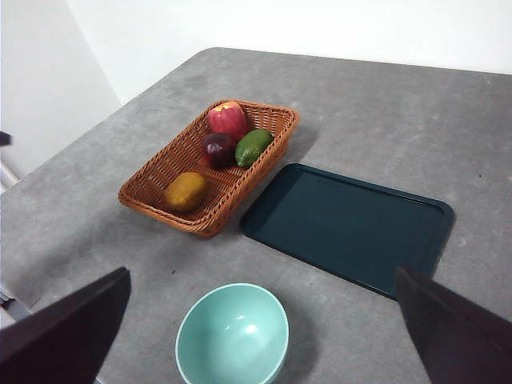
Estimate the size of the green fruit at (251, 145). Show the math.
Physical size: about 7.6 cm
Edge pixels: (236, 162), (267, 130)
Size in pixels = sqrt((267 - 236)^2 + (162 - 130)^2) = 45 px
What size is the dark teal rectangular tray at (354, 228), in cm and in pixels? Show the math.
Physical size: about 26.7 cm
Edge pixels: (265, 189), (438, 258)
Size in pixels = sqrt((438 - 265)^2 + (258 - 189)^2) = 186 px
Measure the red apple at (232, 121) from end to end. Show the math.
Physical size: about 6.5 cm
Edge pixels: (211, 128), (245, 117)
Size in pixels = sqrt((245 - 211)^2 + (128 - 117)^2) = 36 px
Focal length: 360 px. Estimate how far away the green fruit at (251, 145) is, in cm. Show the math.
Depth = focal length * physical size / size in pixels = 360 * 7.6 / 45 = 60.8 cm
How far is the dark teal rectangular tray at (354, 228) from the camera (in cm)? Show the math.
Depth = focal length * physical size / size in pixels = 360 * 26.7 / 186 = 51.7 cm
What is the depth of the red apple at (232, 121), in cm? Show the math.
Depth = focal length * physical size / size in pixels = 360 * 6.5 / 36 = 65.0 cm
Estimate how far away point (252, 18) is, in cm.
92.2
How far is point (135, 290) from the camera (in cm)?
51.0
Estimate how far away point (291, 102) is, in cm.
76.5
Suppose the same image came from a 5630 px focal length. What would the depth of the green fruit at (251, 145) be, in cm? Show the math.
Depth = focal length * physical size / size in pixels = 5630 * 7.6 / 45 = 950.8 cm
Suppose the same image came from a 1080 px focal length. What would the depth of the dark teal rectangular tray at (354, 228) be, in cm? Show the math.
Depth = focal length * physical size / size in pixels = 1080 * 26.7 / 186 = 155.0 cm
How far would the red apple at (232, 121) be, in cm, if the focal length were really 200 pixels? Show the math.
Depth = focal length * physical size / size in pixels = 200 * 6.5 / 36 = 36.1 cm
